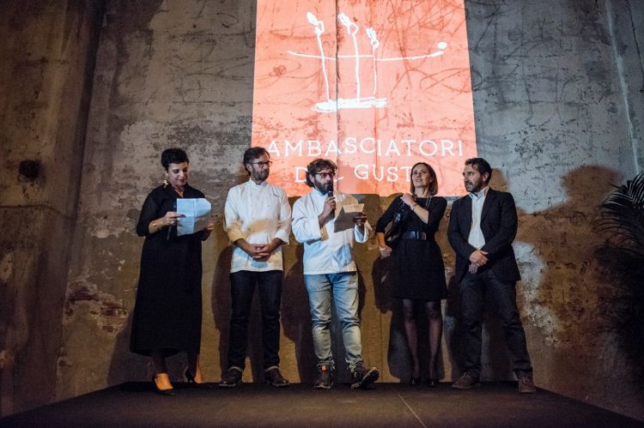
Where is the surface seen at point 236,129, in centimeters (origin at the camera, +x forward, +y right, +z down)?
(490, -86, -85)

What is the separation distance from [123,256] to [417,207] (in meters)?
2.79

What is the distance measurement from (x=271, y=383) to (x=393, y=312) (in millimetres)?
1353

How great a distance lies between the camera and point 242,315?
3.62 metres

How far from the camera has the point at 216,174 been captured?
4.78m

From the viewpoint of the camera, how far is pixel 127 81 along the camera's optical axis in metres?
5.05

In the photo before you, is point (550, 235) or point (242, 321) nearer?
point (242, 321)

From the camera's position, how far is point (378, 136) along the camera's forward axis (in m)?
4.88

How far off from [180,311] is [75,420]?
101cm

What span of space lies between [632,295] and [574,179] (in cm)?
119

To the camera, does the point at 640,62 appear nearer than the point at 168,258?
No

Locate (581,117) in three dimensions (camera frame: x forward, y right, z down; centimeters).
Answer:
(495, 264, -98)

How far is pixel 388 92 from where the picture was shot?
16.5 ft

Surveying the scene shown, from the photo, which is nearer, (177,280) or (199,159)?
(177,280)

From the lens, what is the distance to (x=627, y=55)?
5.09 m

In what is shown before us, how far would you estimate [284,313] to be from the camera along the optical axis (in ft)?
14.6

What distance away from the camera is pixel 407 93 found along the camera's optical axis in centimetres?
502

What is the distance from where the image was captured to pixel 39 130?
4457 millimetres

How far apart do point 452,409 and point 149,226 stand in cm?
229

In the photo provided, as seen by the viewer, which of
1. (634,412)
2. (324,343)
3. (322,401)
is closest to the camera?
(322,401)

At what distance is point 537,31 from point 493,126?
4.03 feet

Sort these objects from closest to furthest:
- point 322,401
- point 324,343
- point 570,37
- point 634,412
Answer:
1. point 322,401
2. point 324,343
3. point 634,412
4. point 570,37

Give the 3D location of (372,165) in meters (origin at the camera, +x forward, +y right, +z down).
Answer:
(4.79, 0.49, -0.47)
